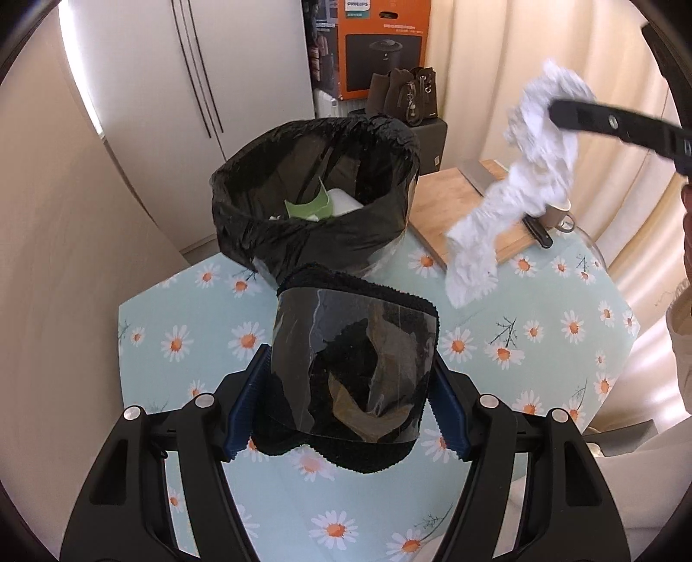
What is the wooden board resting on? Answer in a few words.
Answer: the table with a flowered cloth
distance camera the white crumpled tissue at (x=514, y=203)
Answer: 13.5 cm
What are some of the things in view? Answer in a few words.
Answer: lined bin, knife, wooden board, crumpled tissue, curtain
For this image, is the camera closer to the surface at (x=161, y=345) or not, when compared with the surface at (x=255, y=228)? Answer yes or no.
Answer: no
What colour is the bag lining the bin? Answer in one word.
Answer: Black
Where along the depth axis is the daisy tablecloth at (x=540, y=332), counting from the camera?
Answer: 34.5 cm
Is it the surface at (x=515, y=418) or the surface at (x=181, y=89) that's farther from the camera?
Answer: the surface at (x=181, y=89)
